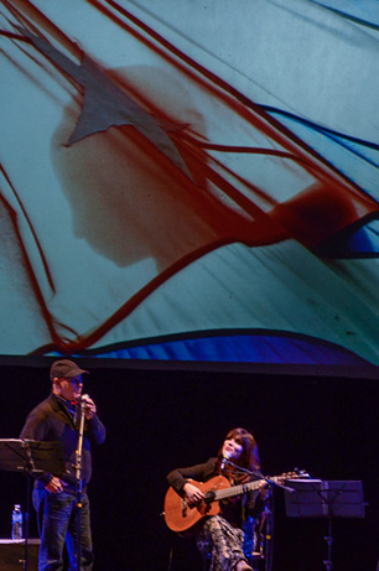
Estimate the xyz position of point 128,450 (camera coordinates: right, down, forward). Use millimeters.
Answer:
(-461, 1240, 15823)

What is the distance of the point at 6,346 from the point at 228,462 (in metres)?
2.19

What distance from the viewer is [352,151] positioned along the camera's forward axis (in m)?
14.1

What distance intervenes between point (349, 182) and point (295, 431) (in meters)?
2.25

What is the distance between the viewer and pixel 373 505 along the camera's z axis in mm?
15451

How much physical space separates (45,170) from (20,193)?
0.78 ft

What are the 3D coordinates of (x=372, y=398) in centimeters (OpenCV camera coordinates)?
(133, 82, 1531)

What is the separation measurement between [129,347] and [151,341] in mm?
162

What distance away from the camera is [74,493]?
1339 centimetres

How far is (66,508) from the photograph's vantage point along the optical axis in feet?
43.9

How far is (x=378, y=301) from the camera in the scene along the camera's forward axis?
14.0 meters

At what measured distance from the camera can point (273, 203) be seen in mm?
14252

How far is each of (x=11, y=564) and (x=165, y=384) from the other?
2811 millimetres

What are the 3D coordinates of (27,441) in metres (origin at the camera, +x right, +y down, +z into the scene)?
(-0.94, 0.90, 12.18)

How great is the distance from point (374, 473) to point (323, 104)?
9.44ft

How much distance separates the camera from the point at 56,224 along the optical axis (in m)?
14.6

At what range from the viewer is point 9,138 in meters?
14.7

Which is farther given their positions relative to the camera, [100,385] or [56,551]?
[100,385]

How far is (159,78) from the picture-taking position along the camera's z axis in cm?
1455
